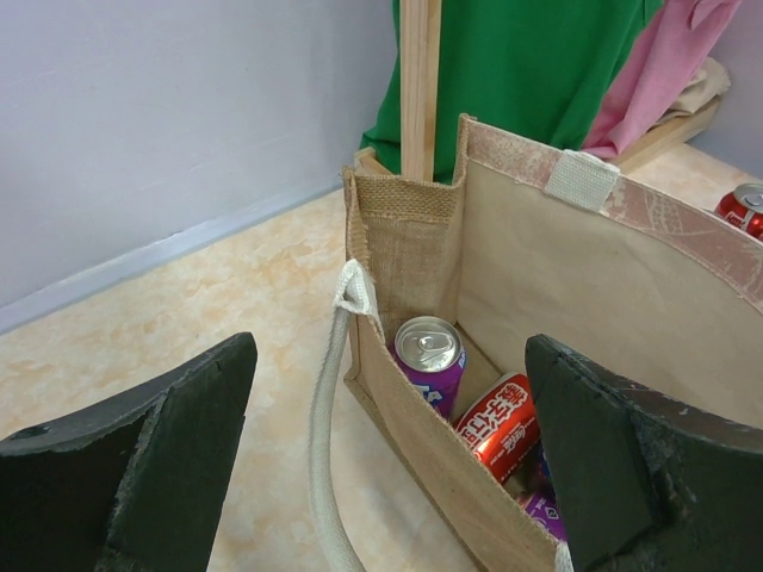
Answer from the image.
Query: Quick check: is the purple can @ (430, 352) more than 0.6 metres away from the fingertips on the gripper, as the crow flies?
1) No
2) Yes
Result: 1
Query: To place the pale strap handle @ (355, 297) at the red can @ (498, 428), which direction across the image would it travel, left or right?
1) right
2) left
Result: 1
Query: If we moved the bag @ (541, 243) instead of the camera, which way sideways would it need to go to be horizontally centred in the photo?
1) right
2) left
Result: 2
